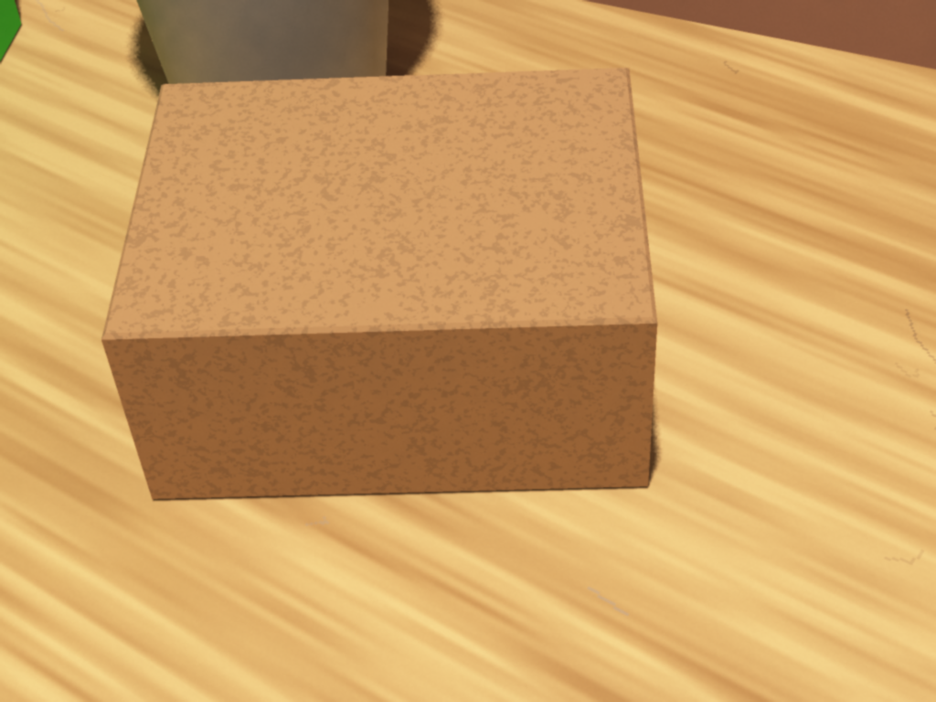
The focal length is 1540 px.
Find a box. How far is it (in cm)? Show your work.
Pixel: (388, 287)
Opposite edges: (113, 290), (652, 276)
Size in the image = sqrt((652 - 113)^2 + (290 - 276)^2) = 539 px
Physical size: about 9.6 cm
Depth = focal length * physical size / size in the image = 1540 * 9.6 / 539 = 27.4 cm
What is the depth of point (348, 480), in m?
0.297
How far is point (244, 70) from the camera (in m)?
0.349
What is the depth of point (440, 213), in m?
0.286
